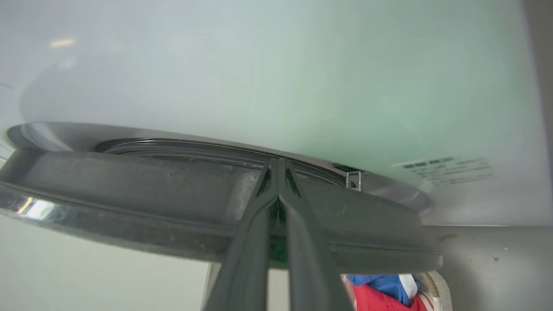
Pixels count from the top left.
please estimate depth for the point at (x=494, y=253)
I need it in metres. 0.418 m
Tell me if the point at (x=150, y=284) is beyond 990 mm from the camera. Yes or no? no
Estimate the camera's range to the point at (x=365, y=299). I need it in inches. 17.8 in
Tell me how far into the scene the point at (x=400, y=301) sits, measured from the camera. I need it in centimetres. 39.7 cm
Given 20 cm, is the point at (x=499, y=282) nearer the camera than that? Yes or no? no
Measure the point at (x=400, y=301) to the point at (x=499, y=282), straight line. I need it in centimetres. 21.1 cm
